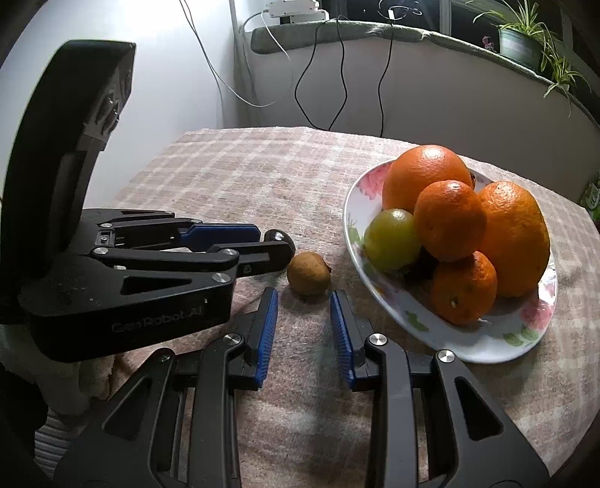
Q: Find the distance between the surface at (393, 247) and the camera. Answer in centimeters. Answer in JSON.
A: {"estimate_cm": 10.5}
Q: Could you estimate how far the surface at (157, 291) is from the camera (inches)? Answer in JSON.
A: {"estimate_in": 2.4}
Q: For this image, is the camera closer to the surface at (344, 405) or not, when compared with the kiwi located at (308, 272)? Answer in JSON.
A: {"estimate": true}
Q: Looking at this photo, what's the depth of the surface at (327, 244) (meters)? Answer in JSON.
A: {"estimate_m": 0.168}
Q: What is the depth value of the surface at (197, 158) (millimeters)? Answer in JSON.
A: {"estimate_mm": 284}
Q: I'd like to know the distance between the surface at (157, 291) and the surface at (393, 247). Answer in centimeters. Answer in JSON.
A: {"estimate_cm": 10.0}
